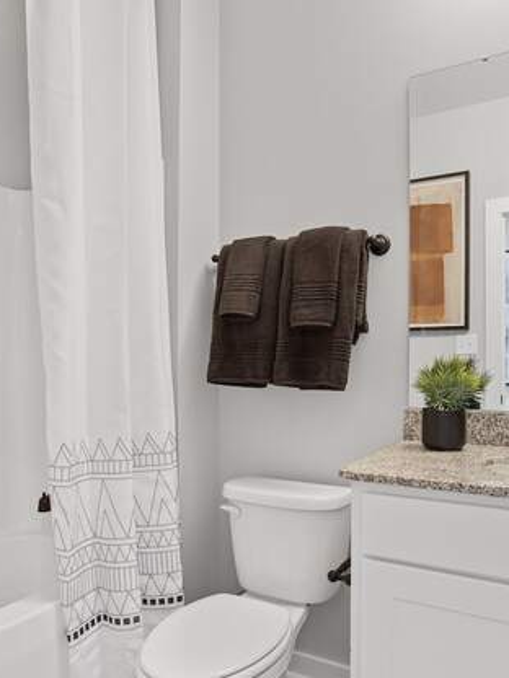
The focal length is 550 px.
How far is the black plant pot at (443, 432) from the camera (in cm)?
147.7
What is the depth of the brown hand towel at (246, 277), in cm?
179.0
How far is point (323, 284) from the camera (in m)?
1.673
